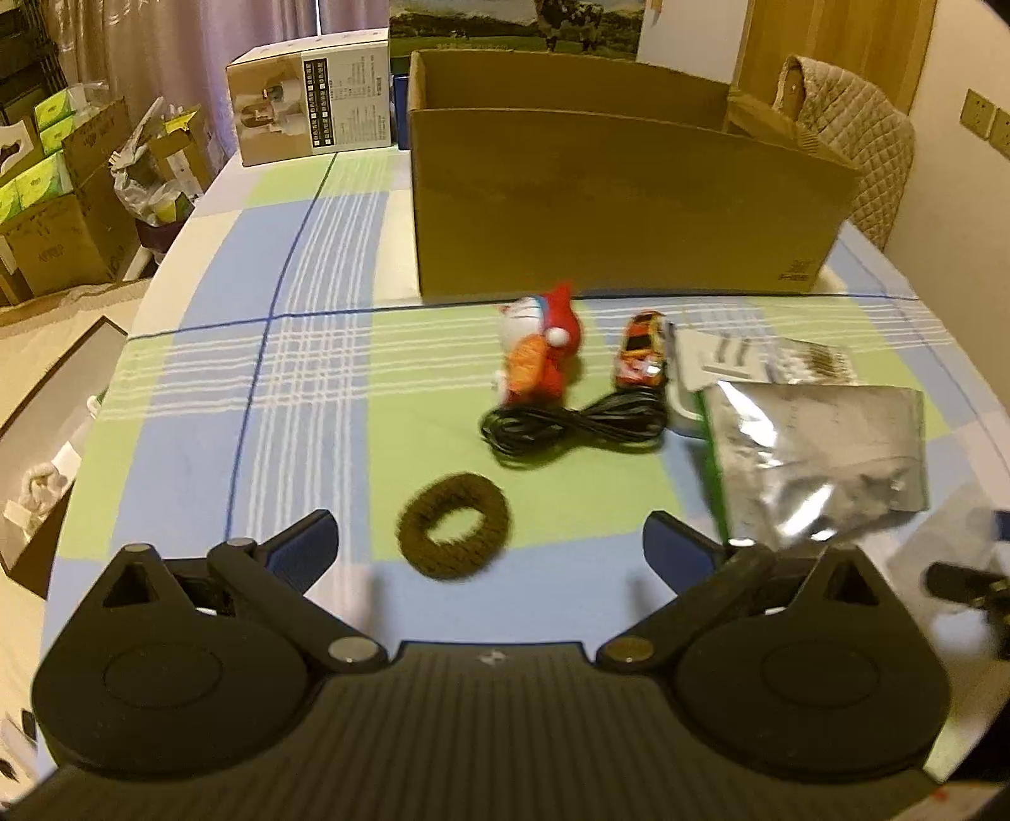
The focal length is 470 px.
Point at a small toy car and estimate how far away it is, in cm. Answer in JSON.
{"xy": [639, 366], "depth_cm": 24.9}
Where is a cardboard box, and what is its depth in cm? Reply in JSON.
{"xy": [601, 175], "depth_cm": 24.5}
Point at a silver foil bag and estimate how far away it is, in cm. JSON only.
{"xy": [808, 463], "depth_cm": 18.0}
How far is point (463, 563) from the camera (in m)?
0.186
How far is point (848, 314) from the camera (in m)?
0.337
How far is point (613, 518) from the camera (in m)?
0.213
